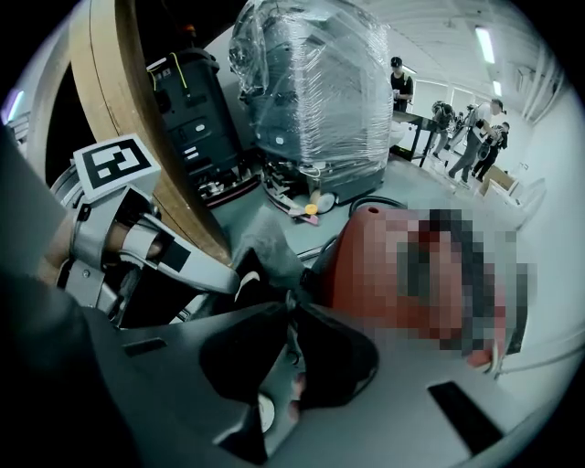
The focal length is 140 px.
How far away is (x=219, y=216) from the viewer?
2.839 ft

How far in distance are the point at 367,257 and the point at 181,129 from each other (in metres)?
1.05

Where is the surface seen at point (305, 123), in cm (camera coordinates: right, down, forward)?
(4.8, -41.2, 42.5)

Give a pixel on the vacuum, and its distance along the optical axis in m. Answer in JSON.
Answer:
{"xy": [366, 260], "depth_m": 0.116}

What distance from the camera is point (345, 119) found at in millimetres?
433

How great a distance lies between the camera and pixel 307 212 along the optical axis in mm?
647

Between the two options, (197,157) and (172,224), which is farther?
(197,157)

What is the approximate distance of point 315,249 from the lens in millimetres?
574

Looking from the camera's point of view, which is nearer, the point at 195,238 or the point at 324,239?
the point at 195,238

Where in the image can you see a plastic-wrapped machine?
[314,92]

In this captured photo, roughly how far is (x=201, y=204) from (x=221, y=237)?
0.578ft

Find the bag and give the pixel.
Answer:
(266, 240)

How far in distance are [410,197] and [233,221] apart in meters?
1.22

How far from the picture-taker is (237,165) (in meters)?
0.87

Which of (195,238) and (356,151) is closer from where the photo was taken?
(195,238)

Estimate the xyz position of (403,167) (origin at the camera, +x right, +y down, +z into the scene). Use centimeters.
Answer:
(114.1, -70.3, 111.3)

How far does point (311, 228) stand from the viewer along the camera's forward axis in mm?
697

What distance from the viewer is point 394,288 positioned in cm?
10.2

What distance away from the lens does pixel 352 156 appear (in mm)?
567

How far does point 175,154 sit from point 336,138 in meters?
0.60
